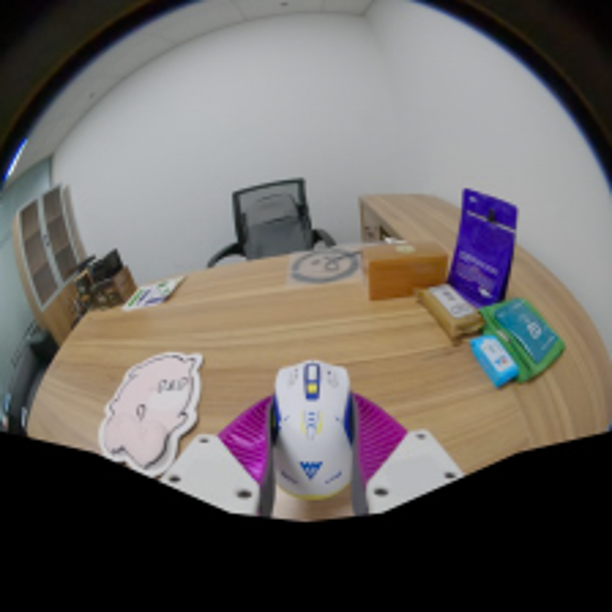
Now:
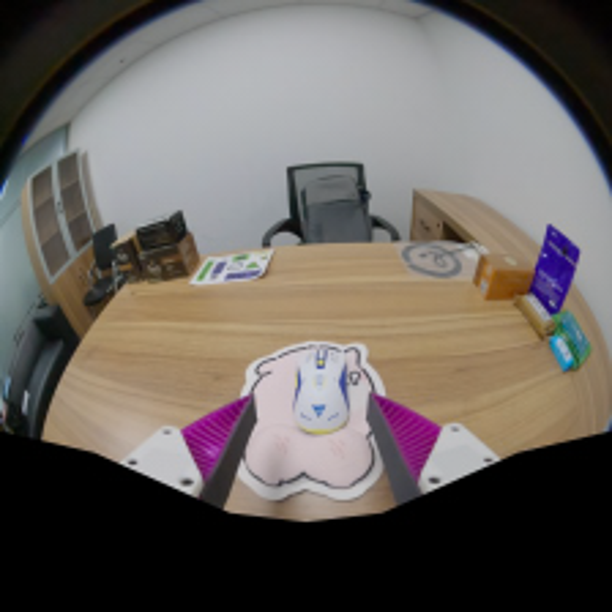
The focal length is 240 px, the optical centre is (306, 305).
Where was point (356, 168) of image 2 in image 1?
[297, 183]
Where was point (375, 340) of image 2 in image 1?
[216, 351]
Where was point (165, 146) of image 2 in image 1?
[132, 181]
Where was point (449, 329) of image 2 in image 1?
[298, 338]
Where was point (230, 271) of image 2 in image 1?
[151, 297]
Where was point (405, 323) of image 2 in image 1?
[251, 334]
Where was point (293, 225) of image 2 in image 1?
[239, 248]
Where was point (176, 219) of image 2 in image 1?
[111, 257]
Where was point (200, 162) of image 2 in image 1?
[163, 194]
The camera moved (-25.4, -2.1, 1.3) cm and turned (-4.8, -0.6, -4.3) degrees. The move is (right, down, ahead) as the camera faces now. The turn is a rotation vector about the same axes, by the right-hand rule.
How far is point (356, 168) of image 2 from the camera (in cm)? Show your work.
Same point in image 1: (297, 183)
Lens distortion: too large to triangulate
Depth by eye ≈ 112.8 cm
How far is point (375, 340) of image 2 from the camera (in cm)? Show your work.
Same point in image 1: (216, 351)
Lens distortion: too large to triangulate
Depth by eye ≈ 35.8 cm
